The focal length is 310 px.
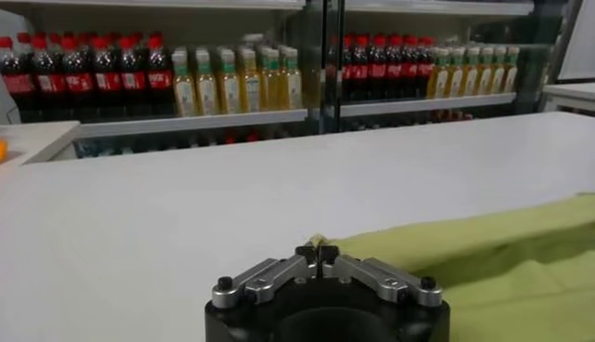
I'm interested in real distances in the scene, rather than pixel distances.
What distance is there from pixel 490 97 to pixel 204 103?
1166mm

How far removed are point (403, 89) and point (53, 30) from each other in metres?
1.278

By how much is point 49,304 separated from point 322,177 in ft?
1.002

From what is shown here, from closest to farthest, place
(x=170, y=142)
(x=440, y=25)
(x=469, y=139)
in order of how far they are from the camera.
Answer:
(x=469, y=139), (x=170, y=142), (x=440, y=25)

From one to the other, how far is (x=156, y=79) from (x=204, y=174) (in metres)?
0.637

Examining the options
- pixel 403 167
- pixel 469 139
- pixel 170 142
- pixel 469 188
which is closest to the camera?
pixel 469 188

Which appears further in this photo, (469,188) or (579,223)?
(469,188)

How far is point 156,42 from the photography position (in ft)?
2.980

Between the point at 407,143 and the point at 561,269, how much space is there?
0.321m

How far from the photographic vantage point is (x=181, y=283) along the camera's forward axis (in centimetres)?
24.4

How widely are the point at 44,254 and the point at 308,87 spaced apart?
0.895m

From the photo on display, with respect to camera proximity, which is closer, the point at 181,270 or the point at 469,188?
the point at 181,270

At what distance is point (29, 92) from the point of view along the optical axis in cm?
83.2

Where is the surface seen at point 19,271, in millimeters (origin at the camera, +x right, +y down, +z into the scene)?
(-234, 81, 255)

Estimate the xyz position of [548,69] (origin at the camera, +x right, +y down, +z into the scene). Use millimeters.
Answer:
(1028, -434, 1241)

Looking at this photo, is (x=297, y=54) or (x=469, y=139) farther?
(x=297, y=54)

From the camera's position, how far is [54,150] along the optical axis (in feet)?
1.865

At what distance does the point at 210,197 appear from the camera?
0.370 metres

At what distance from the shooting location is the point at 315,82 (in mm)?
996

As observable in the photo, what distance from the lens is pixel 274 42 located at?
1.260m

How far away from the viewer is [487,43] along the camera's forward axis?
1.479 metres

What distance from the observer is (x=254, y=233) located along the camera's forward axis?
30.5cm

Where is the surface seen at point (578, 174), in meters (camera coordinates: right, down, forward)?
(0.408, -0.002, 0.440)
